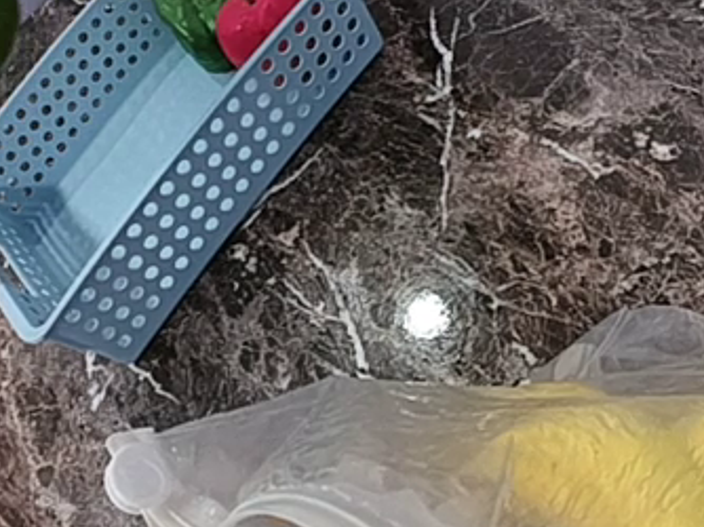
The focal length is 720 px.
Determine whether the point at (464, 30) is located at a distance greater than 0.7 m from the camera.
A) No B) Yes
A)

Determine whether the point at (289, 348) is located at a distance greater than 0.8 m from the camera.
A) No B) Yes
A)

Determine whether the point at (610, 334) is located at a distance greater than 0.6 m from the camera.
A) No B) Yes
A)

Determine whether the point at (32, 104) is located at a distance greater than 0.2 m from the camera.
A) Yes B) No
A)

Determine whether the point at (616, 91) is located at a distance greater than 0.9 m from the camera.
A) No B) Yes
A)

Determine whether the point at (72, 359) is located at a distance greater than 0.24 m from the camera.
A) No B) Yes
B)

